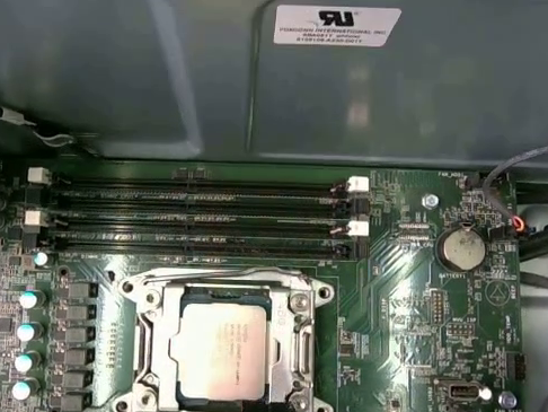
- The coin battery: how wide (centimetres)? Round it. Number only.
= 2
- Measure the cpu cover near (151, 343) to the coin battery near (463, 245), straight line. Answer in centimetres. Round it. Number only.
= 15
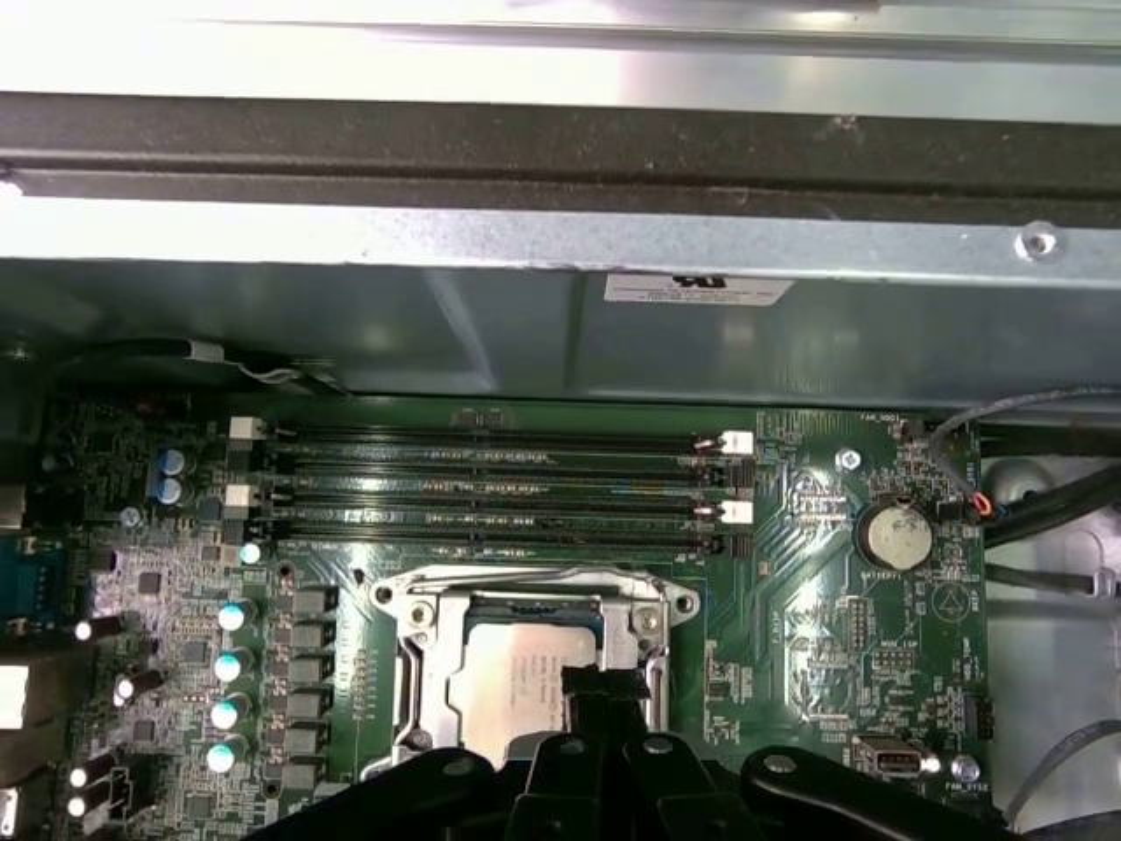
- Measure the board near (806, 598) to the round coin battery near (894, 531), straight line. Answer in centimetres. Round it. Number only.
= 3
